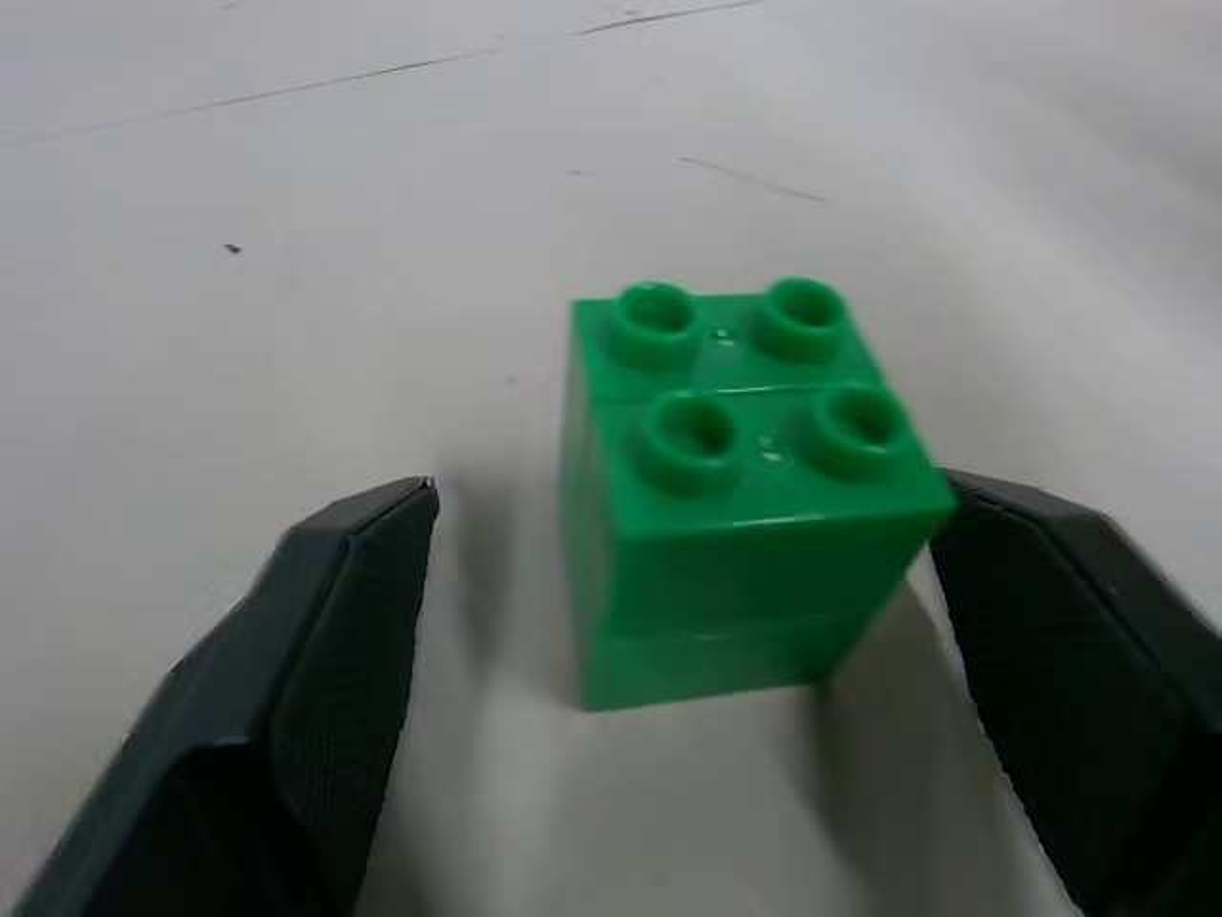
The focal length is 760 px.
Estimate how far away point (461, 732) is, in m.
0.088
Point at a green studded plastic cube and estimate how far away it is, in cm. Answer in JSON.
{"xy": [753, 495], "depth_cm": 7.1}
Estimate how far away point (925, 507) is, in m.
0.071
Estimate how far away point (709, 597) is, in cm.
7.7
